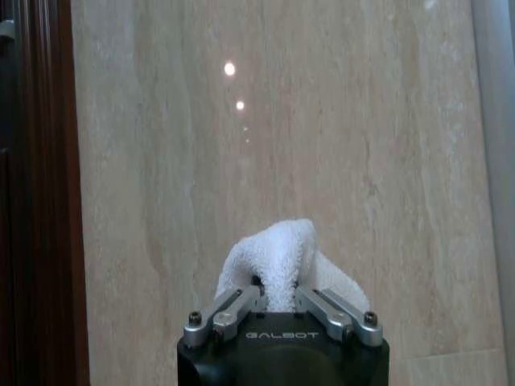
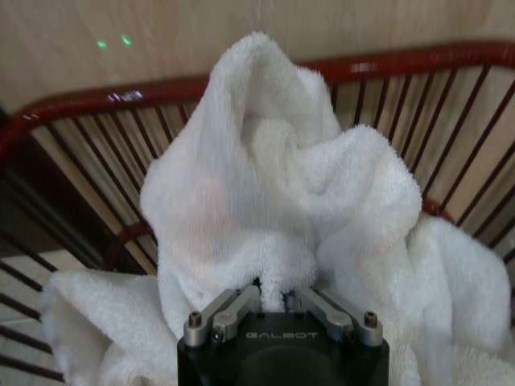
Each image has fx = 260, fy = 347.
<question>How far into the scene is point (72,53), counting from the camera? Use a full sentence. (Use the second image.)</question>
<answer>Measured from the camera, point (72,53) is 19.3 centimetres away.</answer>
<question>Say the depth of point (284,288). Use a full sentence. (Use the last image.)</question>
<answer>The camera is separated from point (284,288) by 17.7 centimetres.</answer>
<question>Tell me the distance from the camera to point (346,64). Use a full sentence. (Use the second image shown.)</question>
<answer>In camera coordinates, point (346,64) has a depth of 19.0 centimetres.</answer>
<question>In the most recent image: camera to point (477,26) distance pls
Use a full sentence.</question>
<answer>The range from the camera to point (477,26) is 18.9 centimetres.</answer>
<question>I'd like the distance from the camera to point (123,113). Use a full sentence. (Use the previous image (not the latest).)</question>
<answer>From where the picture was taken, point (123,113) is about 32.8 centimetres away.</answer>
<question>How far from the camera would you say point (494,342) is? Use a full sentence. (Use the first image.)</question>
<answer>Point (494,342) is at a depth of 30.6 centimetres.</answer>
